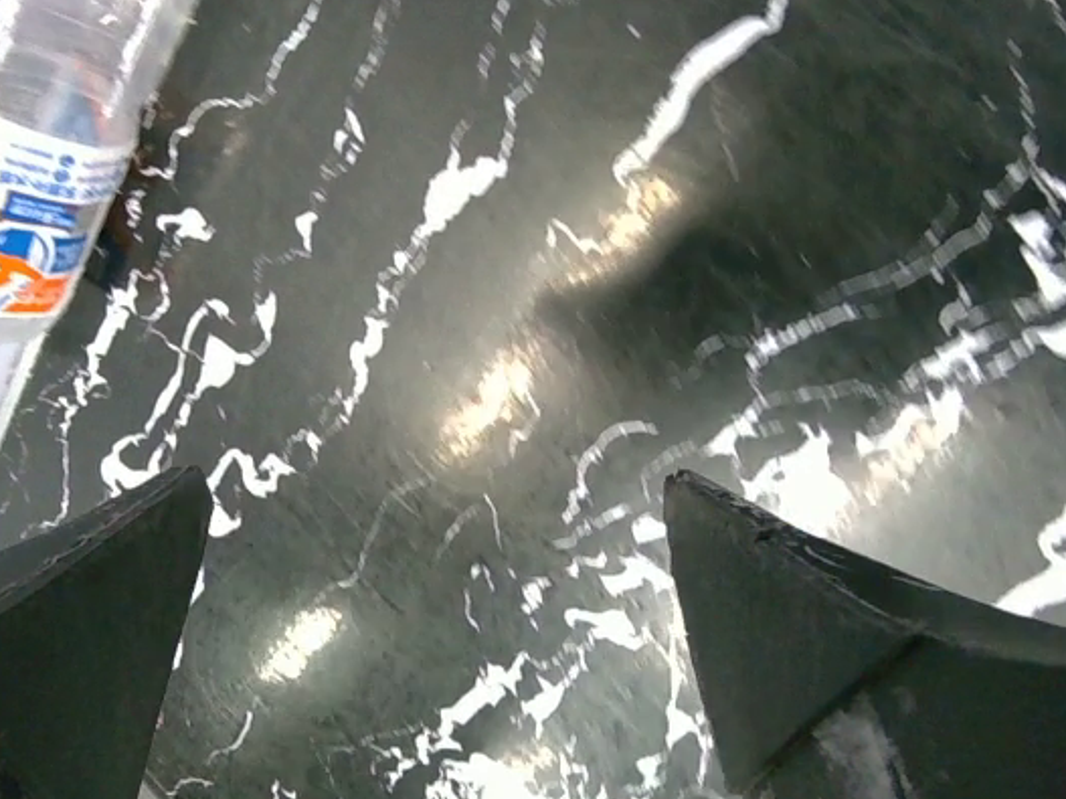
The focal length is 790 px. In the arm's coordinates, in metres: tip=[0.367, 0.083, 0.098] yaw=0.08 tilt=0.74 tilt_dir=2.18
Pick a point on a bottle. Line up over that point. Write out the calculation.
Bottle: pixel (55, 1)
Where the gripper would land: (561, 384)
Gap right in the picture ~ -0.142 m
Gap up in the picture ~ 0.105 m
Picture right, in the arm's axes = (cos(yaw), sin(yaw)) = (cos(0.08), sin(0.08)) = (0.997, 0.080)
Picture up, in the arm's axes = (-sin(yaw), cos(yaw)) = (-0.080, 0.997)
Move = gap right * picture right + gap up * picture up = -0.142 * (0.997, 0.080) + 0.105 * (-0.080, 0.997) = (-0.150, 0.093) m
New position = tip + move = (0.367, 0.083) + (-0.150, 0.093) = (0.217, 0.176) m
Distance to move = sqrt((-0.150)**2 + 0.093**2) = 0.176 m
Lined up before the move (within 0.02 m)? 0.176 >= 0.02, so no
